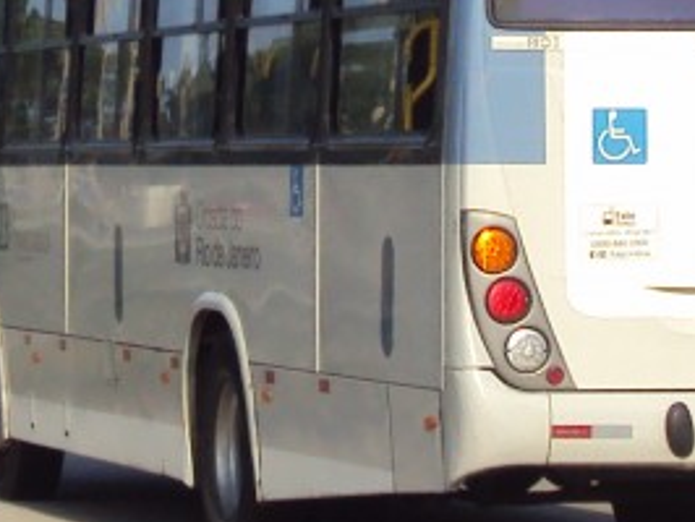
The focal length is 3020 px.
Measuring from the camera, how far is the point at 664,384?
1098cm

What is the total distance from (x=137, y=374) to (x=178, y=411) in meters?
0.70

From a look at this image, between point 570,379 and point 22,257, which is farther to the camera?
point 22,257

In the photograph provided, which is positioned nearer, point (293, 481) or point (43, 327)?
point (293, 481)

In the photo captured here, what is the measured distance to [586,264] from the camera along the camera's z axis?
432 inches

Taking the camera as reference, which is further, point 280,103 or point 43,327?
point 43,327

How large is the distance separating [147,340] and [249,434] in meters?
1.50

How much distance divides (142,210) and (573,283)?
3814 mm

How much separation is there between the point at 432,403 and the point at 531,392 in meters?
0.40

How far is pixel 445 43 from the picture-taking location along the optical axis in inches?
438

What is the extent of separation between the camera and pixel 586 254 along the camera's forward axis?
433 inches

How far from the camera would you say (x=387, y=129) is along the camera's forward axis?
11653 mm

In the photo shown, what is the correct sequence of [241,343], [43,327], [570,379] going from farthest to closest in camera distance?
[43,327]
[241,343]
[570,379]

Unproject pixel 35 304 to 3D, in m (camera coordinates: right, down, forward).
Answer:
(-1.66, 0.23, 16.18)

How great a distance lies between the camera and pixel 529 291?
10.9m

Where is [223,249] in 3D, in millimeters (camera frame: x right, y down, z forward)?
(-545, -52, 13323)

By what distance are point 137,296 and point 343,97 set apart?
2.64 metres

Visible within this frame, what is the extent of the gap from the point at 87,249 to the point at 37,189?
37.5 inches

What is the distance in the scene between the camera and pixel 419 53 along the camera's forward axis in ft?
37.5

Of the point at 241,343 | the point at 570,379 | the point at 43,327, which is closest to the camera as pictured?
the point at 570,379

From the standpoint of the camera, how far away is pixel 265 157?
1286 cm

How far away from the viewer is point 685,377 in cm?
1100

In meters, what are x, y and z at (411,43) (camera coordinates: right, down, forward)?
(0.24, -0.83, 11.51)
